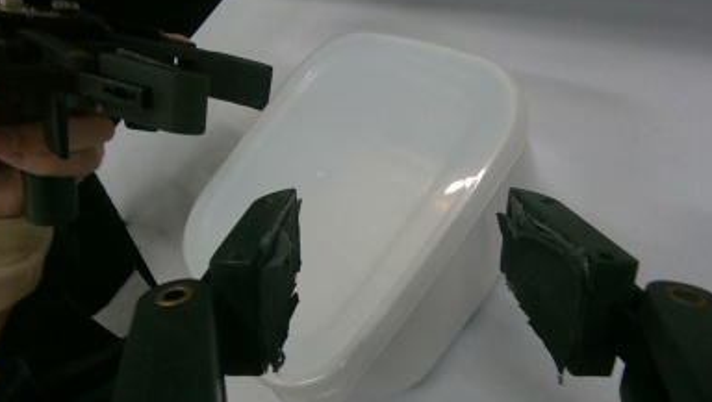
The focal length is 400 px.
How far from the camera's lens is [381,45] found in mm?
158

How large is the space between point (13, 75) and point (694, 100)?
24.8cm

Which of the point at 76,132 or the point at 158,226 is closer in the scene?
the point at 76,132

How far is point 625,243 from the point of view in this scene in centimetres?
14.3

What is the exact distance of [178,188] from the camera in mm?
322

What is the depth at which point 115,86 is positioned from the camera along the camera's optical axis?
14.4 centimetres

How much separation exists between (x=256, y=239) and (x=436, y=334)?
0.11 metres

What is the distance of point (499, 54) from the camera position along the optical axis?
0.21 meters

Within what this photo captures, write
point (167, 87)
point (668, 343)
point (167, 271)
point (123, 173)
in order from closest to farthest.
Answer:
1. point (668, 343)
2. point (167, 87)
3. point (167, 271)
4. point (123, 173)

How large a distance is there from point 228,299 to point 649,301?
7.0 centimetres

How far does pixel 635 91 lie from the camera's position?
0.539 feet

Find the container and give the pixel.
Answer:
[375,188]

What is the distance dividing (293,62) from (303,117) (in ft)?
0.54

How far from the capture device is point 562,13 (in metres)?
0.20

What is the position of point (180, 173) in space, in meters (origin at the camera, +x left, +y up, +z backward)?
(0.142, 0.023, -0.331)

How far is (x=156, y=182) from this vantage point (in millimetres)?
345

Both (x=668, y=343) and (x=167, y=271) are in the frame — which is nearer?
(x=668, y=343)

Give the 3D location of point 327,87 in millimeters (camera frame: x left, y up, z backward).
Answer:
(12, 47, -168)
